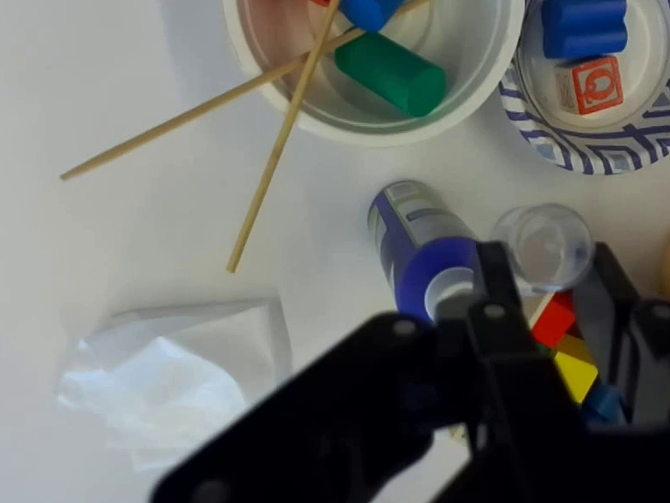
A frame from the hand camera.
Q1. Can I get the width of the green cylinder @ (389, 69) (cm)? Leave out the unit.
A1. 3.0

